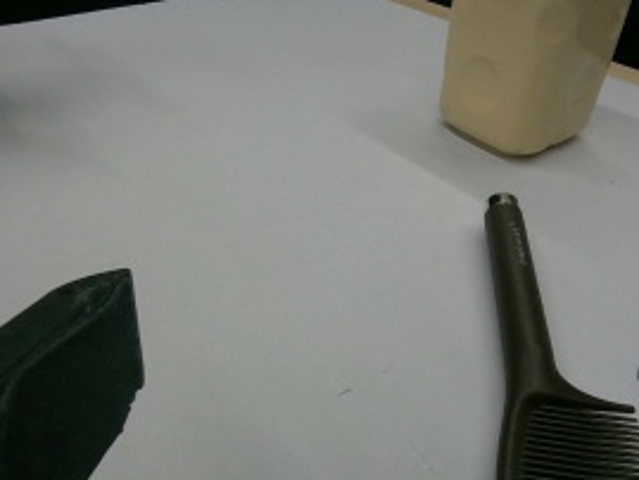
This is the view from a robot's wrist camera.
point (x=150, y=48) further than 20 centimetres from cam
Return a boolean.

true

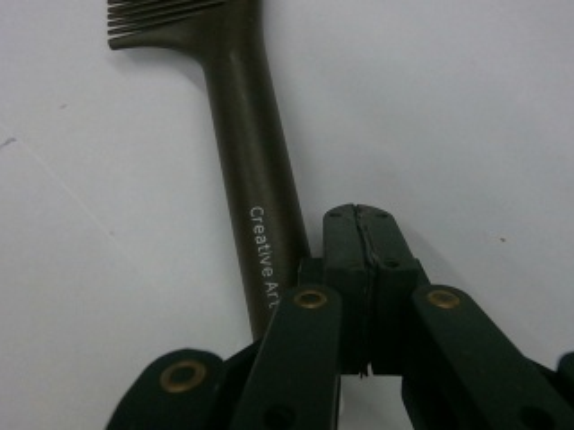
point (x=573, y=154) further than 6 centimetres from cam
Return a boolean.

true

